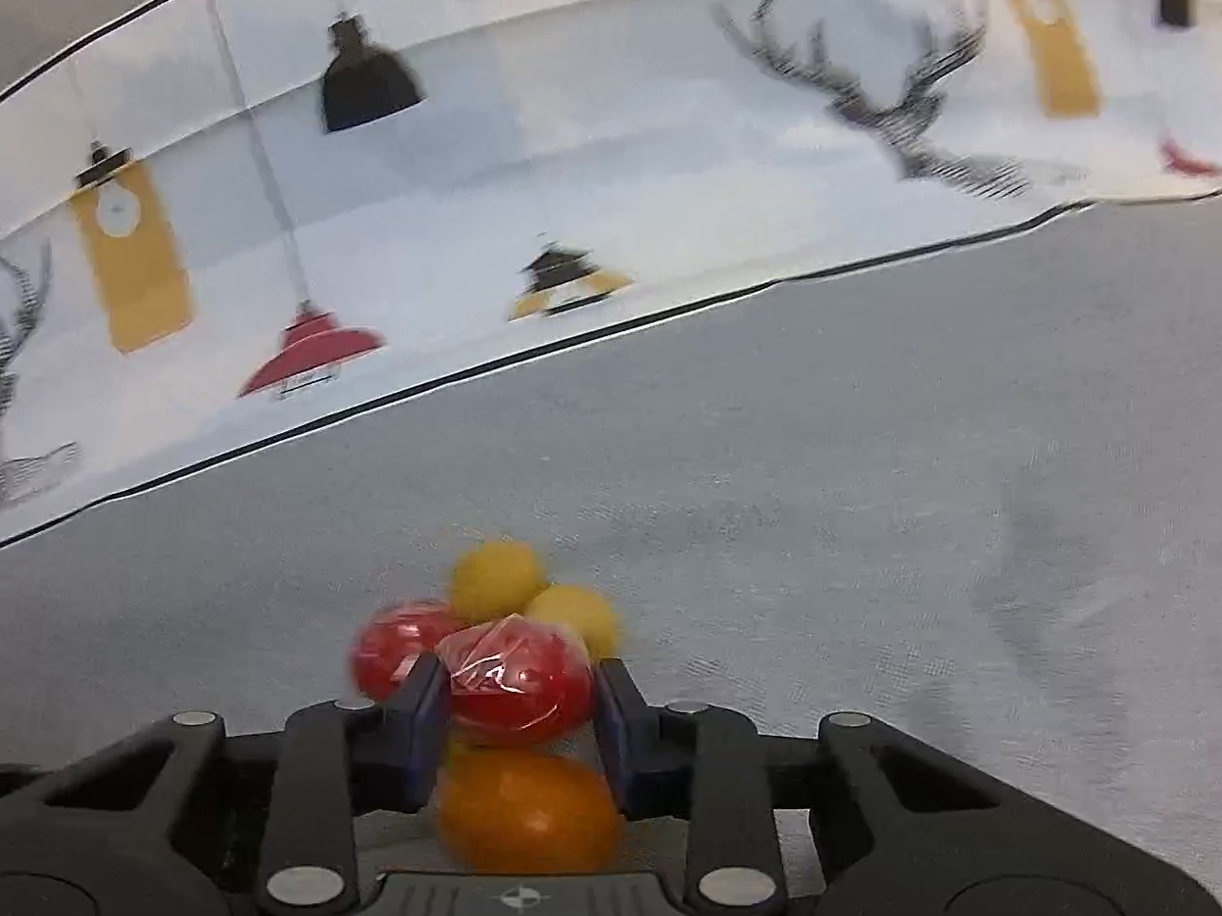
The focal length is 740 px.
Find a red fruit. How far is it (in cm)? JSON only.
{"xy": [517, 674], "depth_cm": 13.1}
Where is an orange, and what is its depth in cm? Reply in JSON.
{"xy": [512, 811], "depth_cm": 14.0}
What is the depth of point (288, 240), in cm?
37.8
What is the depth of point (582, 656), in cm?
14.0
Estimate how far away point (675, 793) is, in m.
0.094
